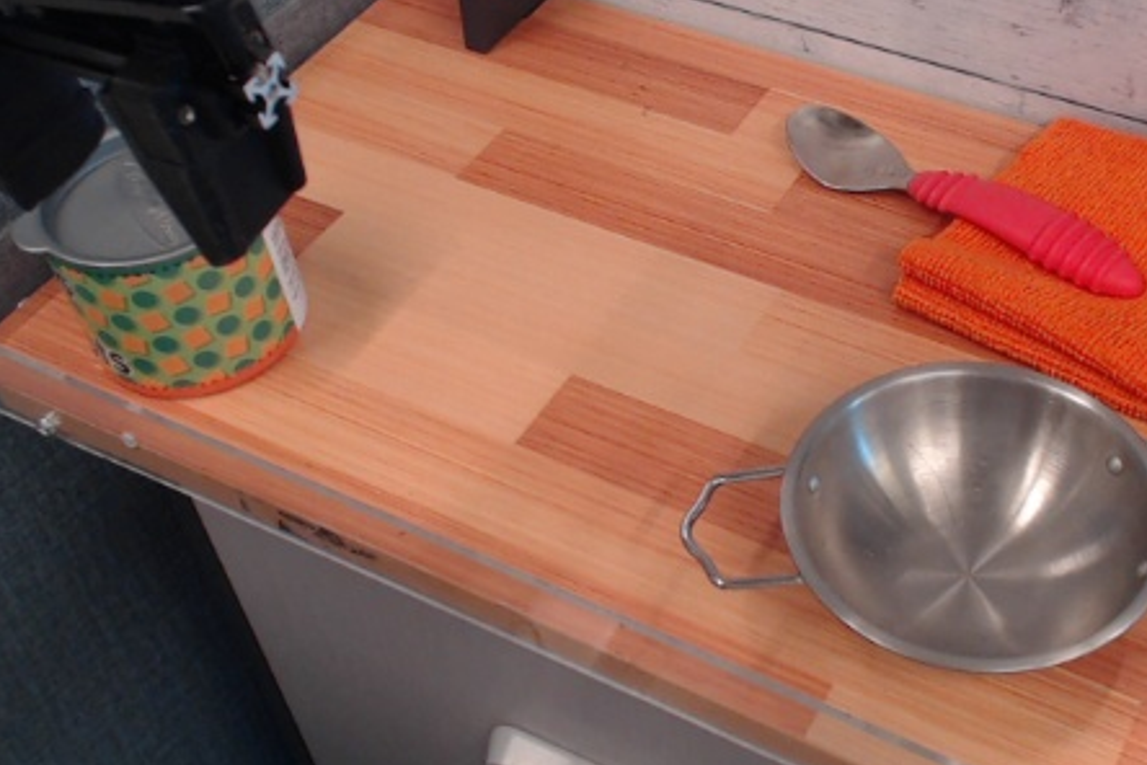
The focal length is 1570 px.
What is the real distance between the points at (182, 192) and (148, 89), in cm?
2.6
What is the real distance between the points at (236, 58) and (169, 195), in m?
0.035
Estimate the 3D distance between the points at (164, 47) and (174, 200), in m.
0.034
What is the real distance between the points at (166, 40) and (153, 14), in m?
0.007
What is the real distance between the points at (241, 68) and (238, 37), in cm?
0.8
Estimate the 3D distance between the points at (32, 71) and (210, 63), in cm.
7.5
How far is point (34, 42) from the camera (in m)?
0.286
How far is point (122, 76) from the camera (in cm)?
26.4
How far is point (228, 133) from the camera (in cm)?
28.0
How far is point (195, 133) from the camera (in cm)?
27.3
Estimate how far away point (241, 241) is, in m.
0.295
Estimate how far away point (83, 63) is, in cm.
28.4
